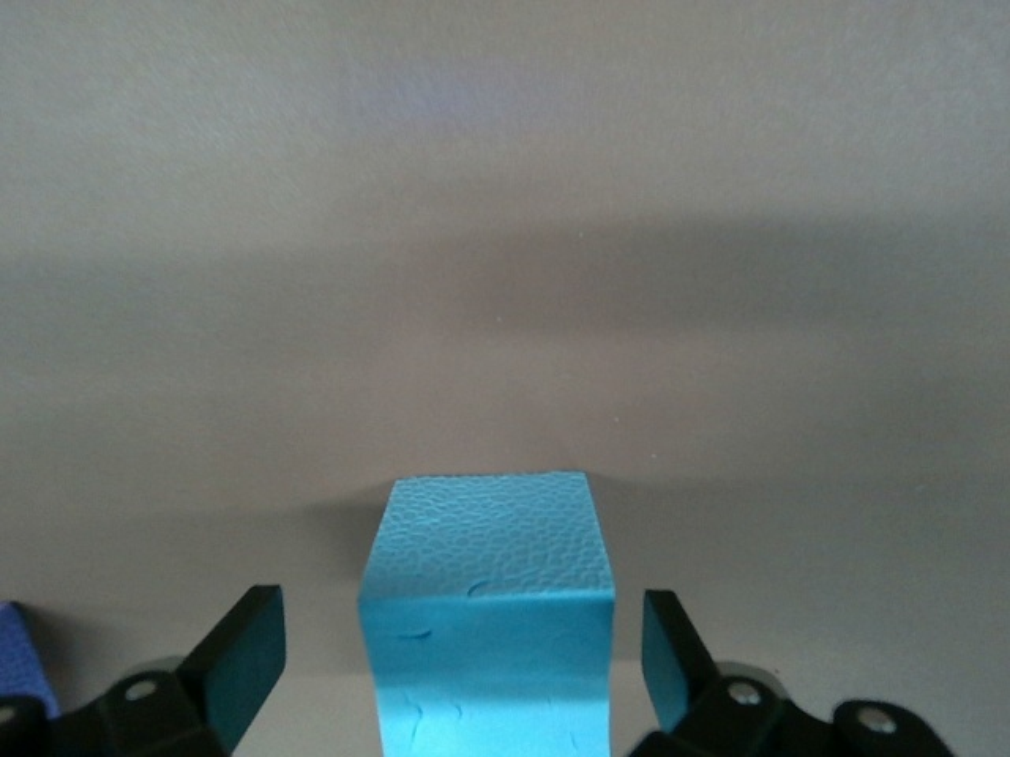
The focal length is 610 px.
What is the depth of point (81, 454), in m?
0.187
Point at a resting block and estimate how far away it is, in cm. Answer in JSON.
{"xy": [485, 600], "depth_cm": 13.8}
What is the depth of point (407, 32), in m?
0.150
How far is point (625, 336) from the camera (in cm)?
17.6
